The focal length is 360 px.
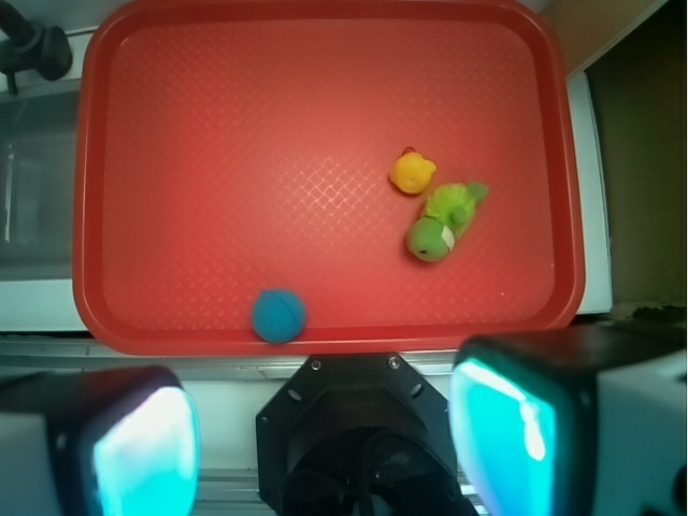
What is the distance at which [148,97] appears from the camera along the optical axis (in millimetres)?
304

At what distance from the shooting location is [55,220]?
308mm

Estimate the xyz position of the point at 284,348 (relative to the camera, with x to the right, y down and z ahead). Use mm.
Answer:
(-33, 66, 275)

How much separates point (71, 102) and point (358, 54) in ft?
0.89

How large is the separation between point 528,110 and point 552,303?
0.17 meters

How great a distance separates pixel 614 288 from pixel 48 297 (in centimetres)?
52.4

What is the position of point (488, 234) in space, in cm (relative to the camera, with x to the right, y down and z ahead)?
(13.9, -2.4, 30.2)

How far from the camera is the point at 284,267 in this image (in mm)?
297

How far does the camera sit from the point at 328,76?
30.9 cm

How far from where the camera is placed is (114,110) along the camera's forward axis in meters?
0.30

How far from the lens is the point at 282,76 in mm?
308

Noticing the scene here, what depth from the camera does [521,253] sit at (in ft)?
0.99

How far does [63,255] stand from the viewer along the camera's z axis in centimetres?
30.7

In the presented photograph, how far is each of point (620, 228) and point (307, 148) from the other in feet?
0.97

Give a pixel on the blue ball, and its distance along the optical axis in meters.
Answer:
(278, 315), 0.267 meters
